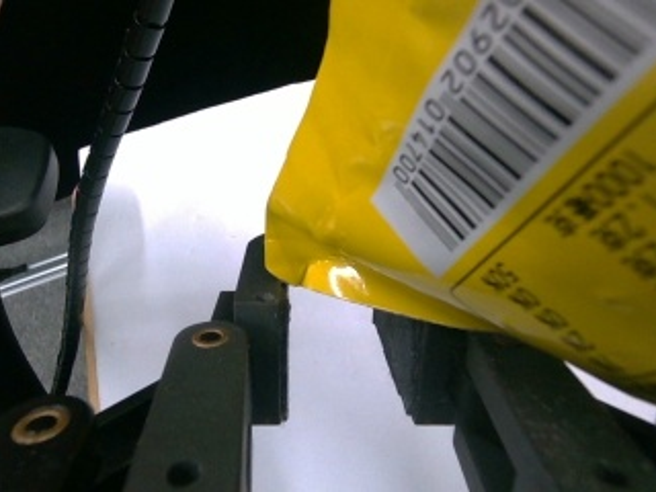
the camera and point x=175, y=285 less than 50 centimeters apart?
yes
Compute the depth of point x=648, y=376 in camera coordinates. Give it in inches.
2.6
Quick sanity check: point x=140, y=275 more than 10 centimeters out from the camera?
yes
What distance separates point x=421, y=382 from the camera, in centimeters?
8.1
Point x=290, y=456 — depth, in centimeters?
18.7
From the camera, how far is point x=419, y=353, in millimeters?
81
